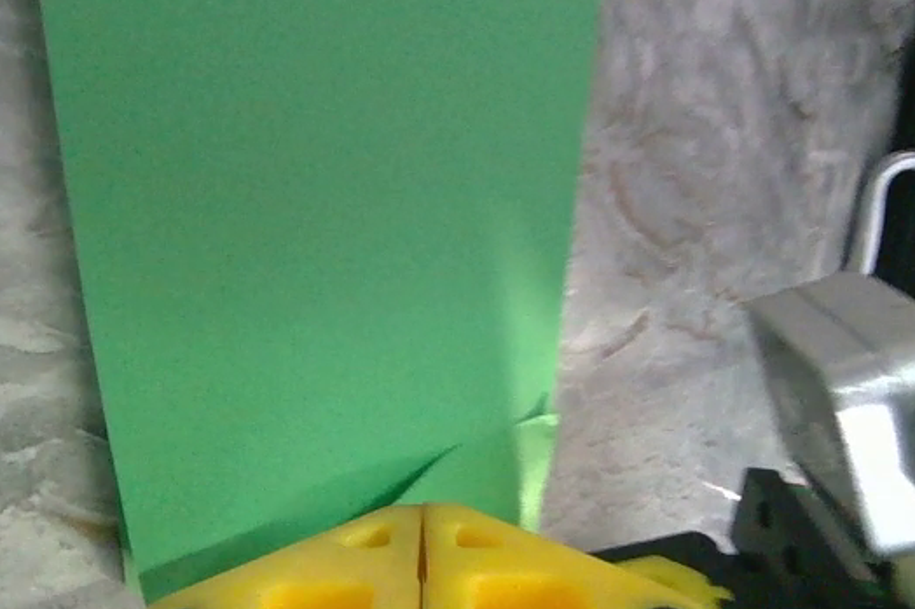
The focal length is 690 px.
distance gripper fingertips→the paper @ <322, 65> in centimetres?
The paper is located 7.0 cm from the end effector's fingertips.
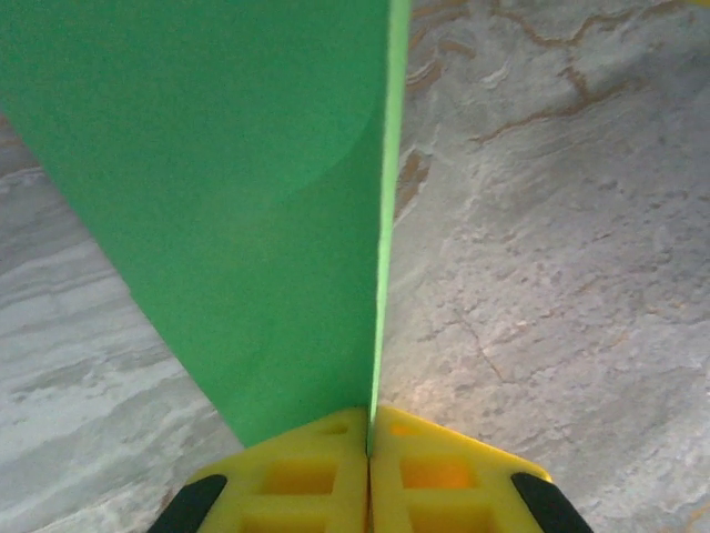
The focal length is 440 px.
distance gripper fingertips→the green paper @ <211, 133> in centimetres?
The green paper @ <211, 133> is located 6.9 cm from the end effector's fingertips.
